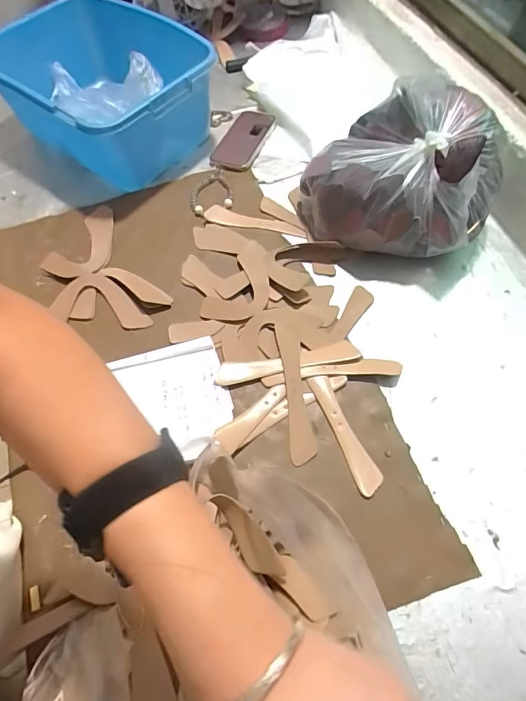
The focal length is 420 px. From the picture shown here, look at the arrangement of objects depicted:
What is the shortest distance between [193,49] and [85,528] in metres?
0.775

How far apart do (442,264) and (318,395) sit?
0.299m

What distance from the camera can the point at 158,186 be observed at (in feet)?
2.365

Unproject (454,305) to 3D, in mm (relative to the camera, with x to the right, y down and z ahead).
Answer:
(285, -67, 618)

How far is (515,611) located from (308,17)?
1.178 m

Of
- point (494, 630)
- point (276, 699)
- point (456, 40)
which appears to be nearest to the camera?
point (276, 699)

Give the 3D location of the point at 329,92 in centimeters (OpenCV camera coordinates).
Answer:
(14.3, -55.7, 89.6)

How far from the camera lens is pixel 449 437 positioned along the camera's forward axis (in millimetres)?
523

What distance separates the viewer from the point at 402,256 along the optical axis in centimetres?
63.9

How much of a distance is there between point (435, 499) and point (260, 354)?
28.1 centimetres

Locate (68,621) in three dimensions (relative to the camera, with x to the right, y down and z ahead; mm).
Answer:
(-177, 245, 377)

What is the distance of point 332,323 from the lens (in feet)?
1.969

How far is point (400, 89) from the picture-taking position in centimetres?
56.8

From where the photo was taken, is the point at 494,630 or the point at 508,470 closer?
the point at 494,630

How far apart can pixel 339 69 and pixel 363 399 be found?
2.477 ft

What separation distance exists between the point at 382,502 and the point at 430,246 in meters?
0.360

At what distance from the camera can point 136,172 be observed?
755mm

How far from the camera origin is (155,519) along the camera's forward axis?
0.210 m

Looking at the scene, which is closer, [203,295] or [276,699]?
[276,699]

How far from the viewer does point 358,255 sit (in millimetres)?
645

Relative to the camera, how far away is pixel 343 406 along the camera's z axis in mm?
548

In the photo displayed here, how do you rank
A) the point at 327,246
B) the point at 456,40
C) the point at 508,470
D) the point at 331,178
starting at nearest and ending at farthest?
the point at 508,470 → the point at 331,178 → the point at 327,246 → the point at 456,40

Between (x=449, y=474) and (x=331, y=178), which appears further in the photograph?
(x=331, y=178)
